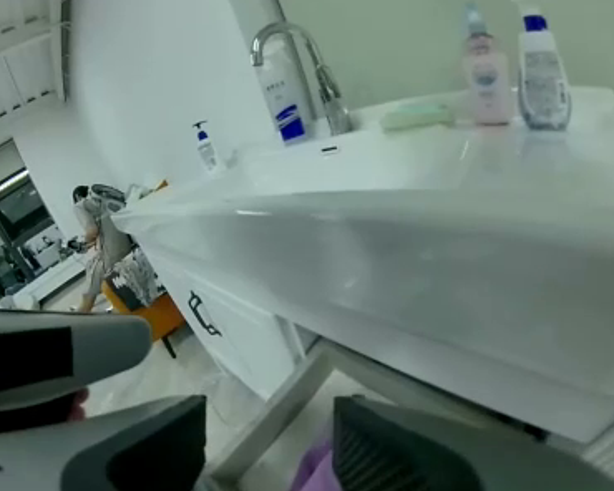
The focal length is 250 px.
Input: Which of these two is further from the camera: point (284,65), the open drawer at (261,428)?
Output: point (284,65)
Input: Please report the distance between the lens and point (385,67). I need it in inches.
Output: 24
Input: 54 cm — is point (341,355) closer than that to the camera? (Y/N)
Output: Y.
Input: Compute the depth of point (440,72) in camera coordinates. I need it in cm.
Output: 54
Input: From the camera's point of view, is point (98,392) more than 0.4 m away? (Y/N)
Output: Y.
